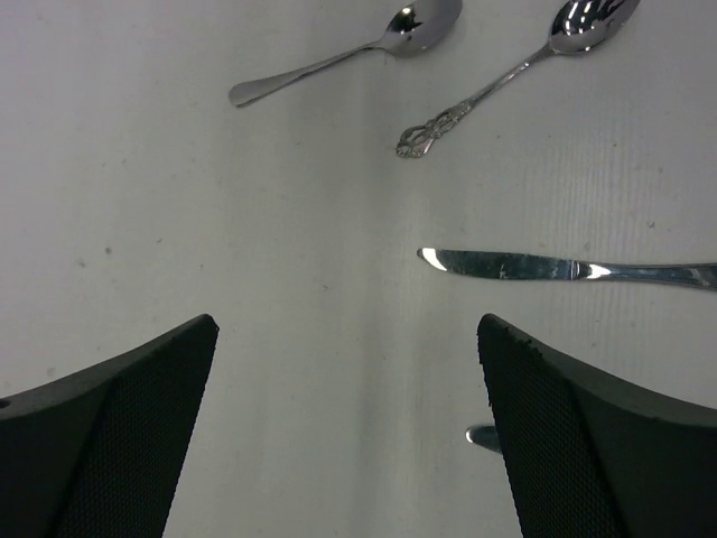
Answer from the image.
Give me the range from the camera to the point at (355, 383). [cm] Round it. Around 28 cm
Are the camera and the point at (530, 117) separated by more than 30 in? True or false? False
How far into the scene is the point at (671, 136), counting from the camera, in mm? Around 246 mm
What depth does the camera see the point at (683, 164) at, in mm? Around 244 mm
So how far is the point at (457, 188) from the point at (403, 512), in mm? Around 204 mm
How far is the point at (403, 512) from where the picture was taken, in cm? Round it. Around 27 cm
